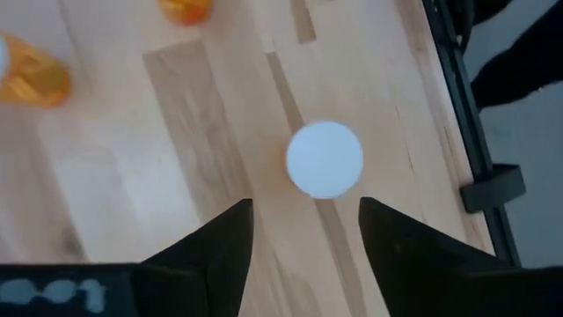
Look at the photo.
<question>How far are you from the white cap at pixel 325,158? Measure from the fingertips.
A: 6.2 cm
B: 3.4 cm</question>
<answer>A</answer>
